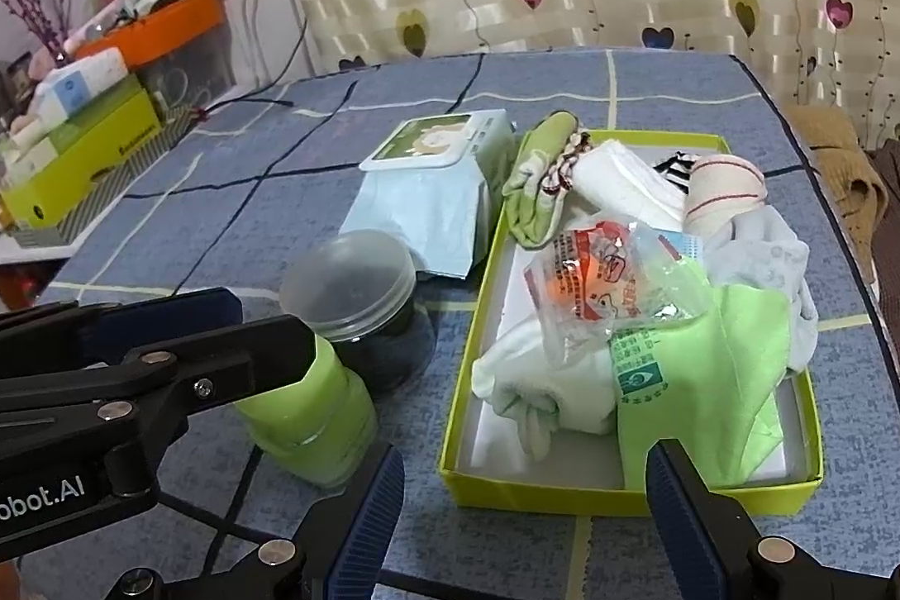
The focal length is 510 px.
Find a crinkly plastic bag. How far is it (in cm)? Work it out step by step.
Position in the image: (607, 277)
Edges: (591, 223), (630, 328)
Apparent size = √((630 − 591)² + (328 − 223)²) = 112 px
Physical size ≈ 4.9 cm
Distance from the camera = focal length × physical size ÷ apparent size = 510 × 4.9 ÷ 112 = 22.3 cm
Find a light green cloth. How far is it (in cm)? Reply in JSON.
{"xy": [699, 382], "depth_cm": 20.2}
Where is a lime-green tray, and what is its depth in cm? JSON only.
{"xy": [470, 486], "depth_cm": 19.2}
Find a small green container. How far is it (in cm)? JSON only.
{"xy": [318, 422], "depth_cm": 19.4}
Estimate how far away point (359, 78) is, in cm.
62.9
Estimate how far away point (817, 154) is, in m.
0.513
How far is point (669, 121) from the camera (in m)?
0.435
